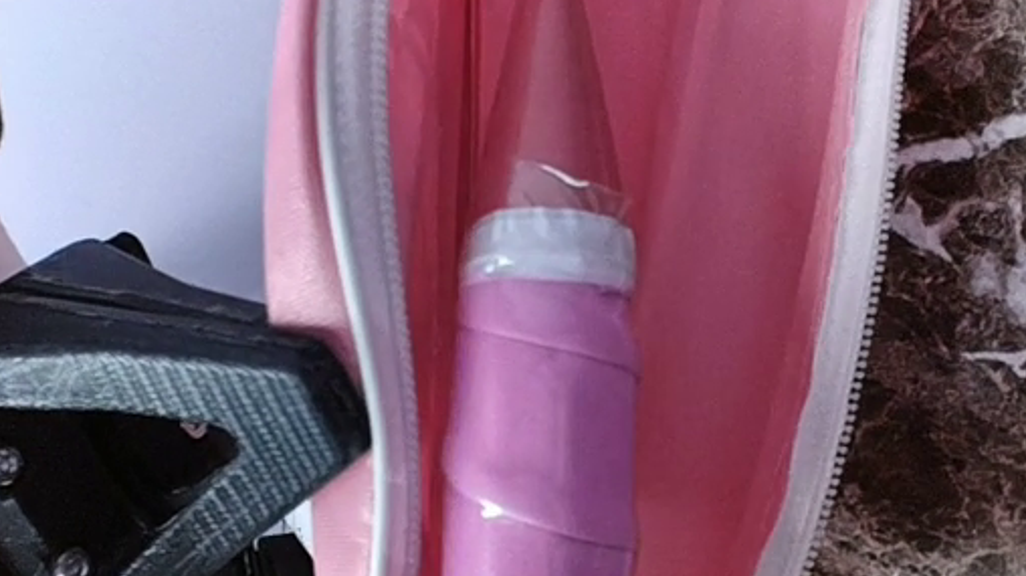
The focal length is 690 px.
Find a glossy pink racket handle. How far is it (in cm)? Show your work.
Position in the image: (540, 524)
Opposite edges: (444, 549), (632, 558)
Span in pixels = √((632 − 444)² + (558 − 549)²) = 188 px
Physical span ≈ 2.2 cm
Distance from the camera = focal length × physical span / span in pixels = 690 × 2.2 / 188 = 8.1 cm
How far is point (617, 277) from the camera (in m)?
0.081
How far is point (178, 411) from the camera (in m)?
0.080
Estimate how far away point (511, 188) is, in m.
0.080
